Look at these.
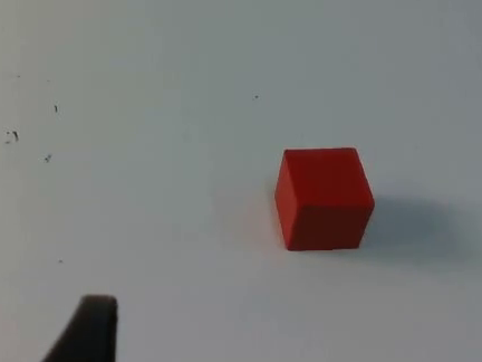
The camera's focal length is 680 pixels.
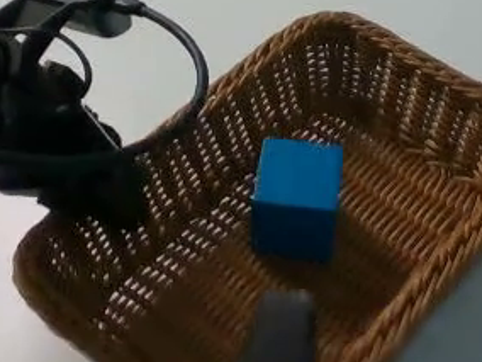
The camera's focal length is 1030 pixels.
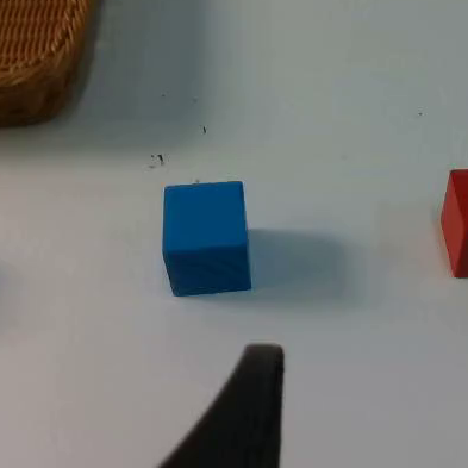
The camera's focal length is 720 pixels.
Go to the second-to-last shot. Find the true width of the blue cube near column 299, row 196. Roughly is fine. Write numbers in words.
Fifty-two millimetres

